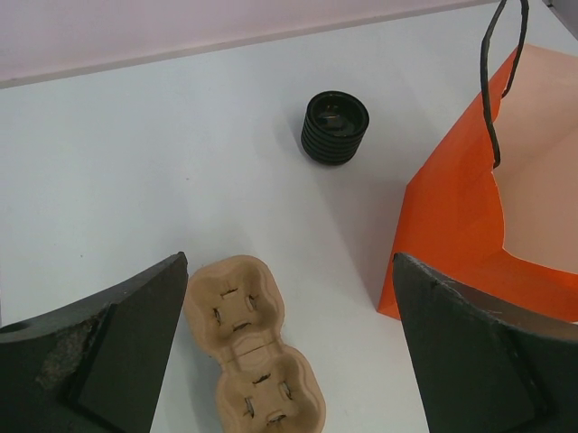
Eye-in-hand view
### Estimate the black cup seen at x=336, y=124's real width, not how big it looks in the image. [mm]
85 millimeters.

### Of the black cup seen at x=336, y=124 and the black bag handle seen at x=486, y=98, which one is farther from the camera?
The black cup.

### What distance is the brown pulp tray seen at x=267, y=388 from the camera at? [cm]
39.8 centimeters.

